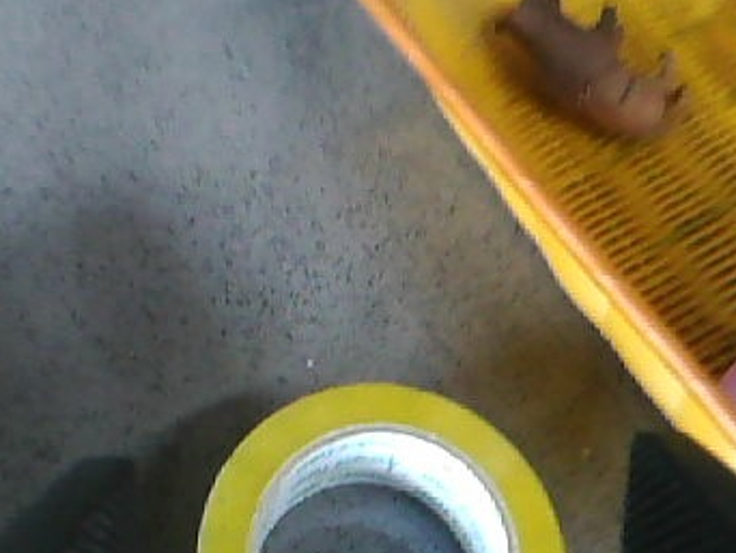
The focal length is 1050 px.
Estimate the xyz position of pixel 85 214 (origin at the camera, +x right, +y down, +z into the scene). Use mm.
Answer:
(-114, -25, 431)

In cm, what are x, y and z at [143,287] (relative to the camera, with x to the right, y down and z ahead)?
(-8.8, 0.4, 41.6)

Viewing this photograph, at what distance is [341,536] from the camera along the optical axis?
0.371 m

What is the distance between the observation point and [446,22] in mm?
481

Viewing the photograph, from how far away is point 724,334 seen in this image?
0.427 m

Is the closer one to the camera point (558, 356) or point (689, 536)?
point (689, 536)

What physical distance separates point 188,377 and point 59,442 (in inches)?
1.97

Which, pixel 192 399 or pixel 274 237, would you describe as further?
pixel 274 237

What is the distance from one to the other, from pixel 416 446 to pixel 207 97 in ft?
0.662

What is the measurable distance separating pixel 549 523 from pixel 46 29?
0.313 metres

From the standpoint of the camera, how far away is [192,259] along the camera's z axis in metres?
0.427

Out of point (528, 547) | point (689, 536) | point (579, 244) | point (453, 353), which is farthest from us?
point (453, 353)

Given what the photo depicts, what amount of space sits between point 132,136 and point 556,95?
0.188 m

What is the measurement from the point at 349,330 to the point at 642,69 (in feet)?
0.655

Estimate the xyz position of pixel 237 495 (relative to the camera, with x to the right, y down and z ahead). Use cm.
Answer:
(-3.9, 6.7, 32.6)

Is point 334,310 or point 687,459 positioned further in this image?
point 334,310

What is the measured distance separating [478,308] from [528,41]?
0.132 meters

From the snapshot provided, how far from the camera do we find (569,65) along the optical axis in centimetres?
46.0

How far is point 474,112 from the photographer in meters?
0.414

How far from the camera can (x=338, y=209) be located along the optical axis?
444 millimetres

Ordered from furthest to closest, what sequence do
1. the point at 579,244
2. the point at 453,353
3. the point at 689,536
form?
the point at 453,353 → the point at 579,244 → the point at 689,536

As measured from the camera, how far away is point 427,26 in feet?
1.558

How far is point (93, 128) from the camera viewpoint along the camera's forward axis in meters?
0.454
